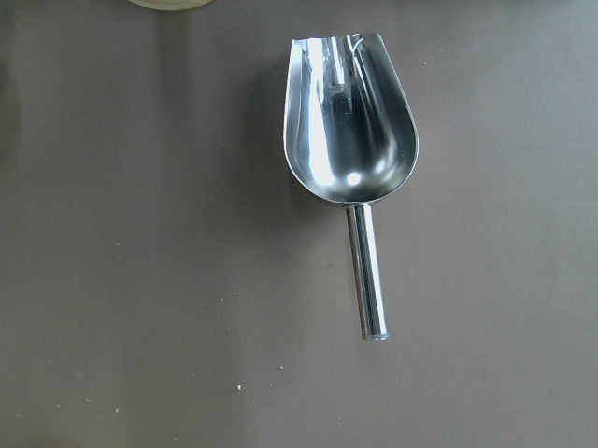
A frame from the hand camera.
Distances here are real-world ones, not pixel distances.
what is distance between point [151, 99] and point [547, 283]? 35.4 centimeters
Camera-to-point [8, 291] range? 34.0 centimeters
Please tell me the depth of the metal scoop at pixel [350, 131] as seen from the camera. 32.8 centimeters
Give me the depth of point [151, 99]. 34.8 centimeters
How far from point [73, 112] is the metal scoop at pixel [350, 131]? 22.2 centimeters
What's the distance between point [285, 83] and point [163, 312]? 20.9 centimeters
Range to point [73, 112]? 34.6 centimeters
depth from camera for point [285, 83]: 35.1 centimeters
